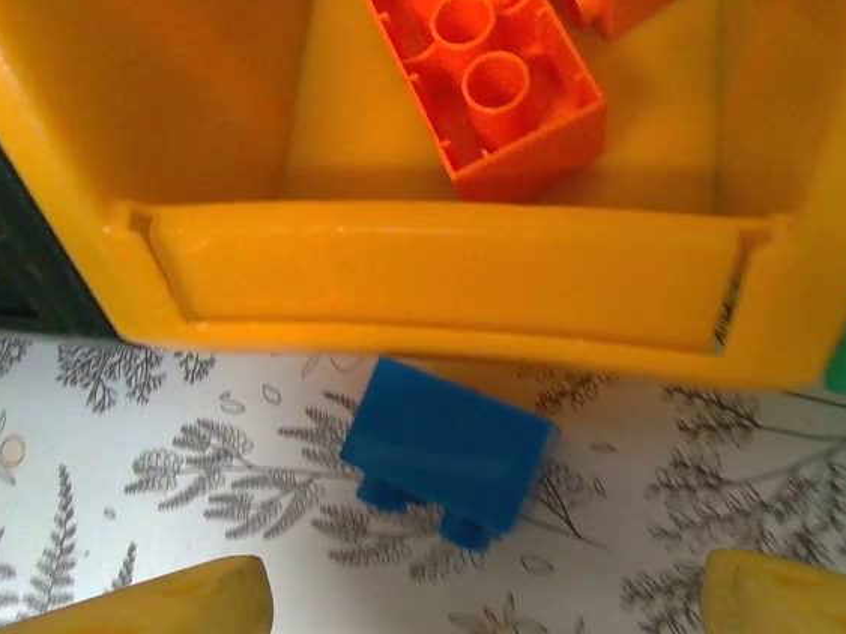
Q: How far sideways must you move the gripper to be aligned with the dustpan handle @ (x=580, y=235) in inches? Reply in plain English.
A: I can't spot any dustpan handle.
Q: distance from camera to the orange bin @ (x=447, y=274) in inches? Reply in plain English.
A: That's 3.5 in.
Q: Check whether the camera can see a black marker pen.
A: Nope
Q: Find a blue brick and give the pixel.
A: (x=447, y=464)
